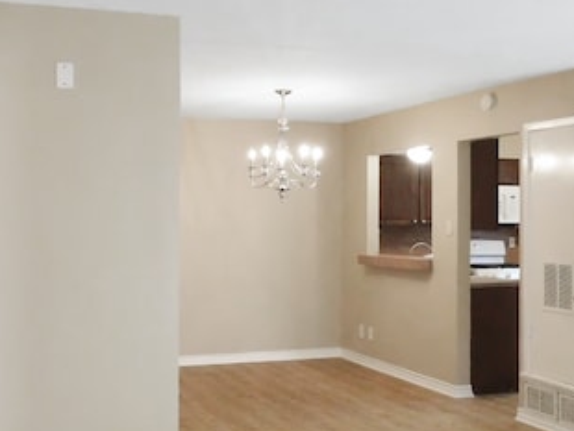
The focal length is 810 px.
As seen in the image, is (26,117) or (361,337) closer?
(26,117)

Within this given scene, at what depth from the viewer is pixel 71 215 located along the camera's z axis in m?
3.85

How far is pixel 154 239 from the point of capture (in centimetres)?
399

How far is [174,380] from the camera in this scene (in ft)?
13.1

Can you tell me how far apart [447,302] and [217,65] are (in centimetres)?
281

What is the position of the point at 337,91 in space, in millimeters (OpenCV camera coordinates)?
(401, -977, 6526)

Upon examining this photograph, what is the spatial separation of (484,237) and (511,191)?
0.64m

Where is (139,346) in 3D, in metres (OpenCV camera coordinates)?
(-0.73, 0.65, 3.95)

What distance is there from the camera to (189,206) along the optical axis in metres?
8.04

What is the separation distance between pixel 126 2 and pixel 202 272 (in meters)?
4.46

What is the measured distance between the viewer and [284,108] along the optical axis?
289 inches

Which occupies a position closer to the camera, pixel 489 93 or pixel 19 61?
pixel 19 61

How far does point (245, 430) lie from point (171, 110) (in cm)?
250

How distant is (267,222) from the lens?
828 cm

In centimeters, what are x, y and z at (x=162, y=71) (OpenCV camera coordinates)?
(-62, -71, 405)

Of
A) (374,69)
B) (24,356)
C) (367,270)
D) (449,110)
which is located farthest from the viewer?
(367,270)

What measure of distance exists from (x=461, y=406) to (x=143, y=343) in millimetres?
3252

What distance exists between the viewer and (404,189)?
27.2 ft

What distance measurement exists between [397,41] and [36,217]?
90.1 inches

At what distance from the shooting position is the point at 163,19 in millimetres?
4084

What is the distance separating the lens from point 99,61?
394cm

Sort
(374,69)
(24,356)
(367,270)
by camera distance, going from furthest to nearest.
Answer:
(367,270), (374,69), (24,356)

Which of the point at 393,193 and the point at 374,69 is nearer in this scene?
the point at 374,69
